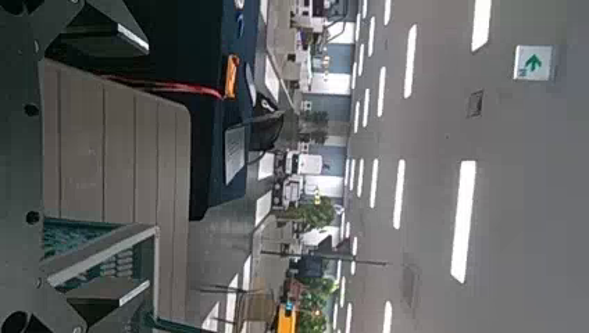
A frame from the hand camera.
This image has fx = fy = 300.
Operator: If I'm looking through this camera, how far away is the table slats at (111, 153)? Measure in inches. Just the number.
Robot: 20.5
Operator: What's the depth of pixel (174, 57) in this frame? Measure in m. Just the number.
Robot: 1.073
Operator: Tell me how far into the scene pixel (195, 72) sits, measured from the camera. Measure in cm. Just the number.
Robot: 107.2
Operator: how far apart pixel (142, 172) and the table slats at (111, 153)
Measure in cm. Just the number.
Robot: 10.3
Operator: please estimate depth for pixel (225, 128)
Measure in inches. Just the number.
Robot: 46.5
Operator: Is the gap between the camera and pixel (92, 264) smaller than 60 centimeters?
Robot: yes
